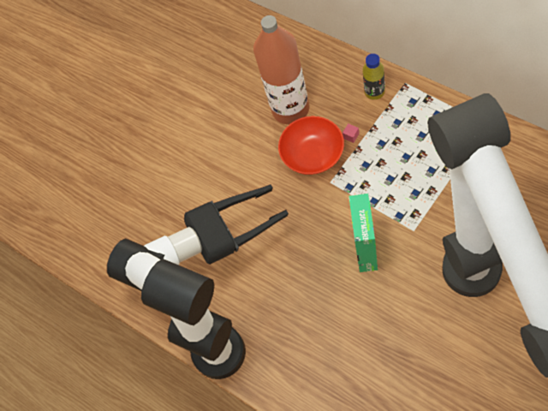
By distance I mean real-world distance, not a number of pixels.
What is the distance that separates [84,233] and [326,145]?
22.47 inches

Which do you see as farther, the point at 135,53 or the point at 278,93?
the point at 135,53

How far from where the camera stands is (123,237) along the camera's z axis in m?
1.662

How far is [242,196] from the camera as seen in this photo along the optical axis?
4.959 feet

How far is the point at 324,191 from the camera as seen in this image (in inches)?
64.34

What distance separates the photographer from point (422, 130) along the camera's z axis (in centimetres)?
165.9

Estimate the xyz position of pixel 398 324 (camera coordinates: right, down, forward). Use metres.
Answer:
(0.244, 0.234, 1.488)

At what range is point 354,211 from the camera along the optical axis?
55.79 inches

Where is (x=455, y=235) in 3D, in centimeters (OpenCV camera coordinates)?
(33.2, 5.4, 138.4)

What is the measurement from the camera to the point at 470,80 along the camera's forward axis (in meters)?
2.022

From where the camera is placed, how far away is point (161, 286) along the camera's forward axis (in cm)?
118.3

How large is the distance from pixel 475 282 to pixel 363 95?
0.508 meters

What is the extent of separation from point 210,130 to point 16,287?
3.677 ft

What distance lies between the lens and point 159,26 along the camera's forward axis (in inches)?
74.66

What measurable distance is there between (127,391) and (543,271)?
1496mm

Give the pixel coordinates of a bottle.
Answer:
[373,77]

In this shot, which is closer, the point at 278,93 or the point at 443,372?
the point at 443,372
